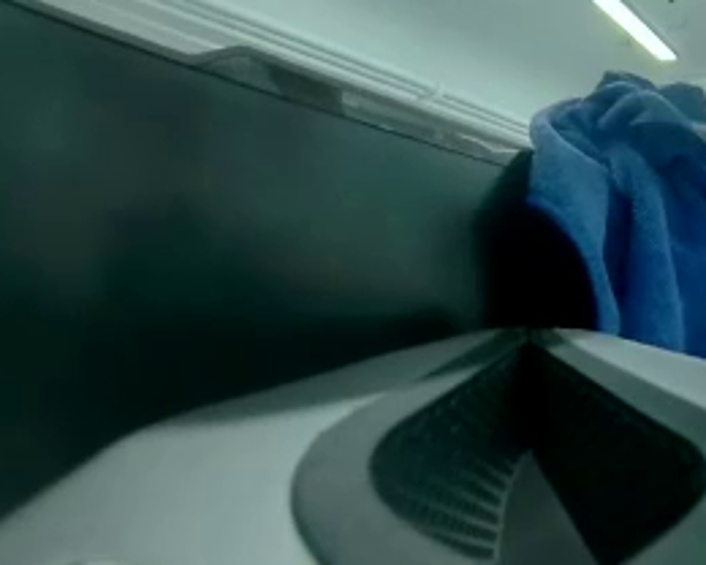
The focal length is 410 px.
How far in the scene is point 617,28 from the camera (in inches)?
109.24

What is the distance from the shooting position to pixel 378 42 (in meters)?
2.846

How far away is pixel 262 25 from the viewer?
2.430 metres

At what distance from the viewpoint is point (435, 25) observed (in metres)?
2.932

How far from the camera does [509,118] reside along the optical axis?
324.6 cm

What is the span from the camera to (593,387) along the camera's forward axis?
8.6cm

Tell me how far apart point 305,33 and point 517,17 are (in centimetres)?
212.2

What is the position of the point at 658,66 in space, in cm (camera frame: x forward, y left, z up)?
(301.0, -309.4, 210.6)

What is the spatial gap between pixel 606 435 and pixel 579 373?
16 mm

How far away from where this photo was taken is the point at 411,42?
2914 mm

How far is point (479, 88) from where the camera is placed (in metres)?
3.198

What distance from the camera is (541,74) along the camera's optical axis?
11.014 feet

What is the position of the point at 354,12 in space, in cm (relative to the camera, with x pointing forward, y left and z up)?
(272.4, 12.3, 197.0)

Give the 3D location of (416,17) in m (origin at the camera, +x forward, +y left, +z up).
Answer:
(2.866, -0.388, 2.102)
